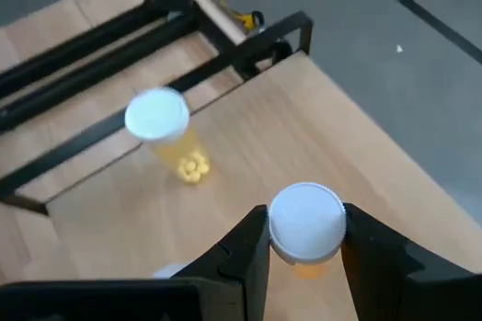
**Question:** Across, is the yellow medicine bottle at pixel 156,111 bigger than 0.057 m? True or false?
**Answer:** false

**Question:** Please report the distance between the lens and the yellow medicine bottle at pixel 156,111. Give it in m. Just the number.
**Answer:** 0.129

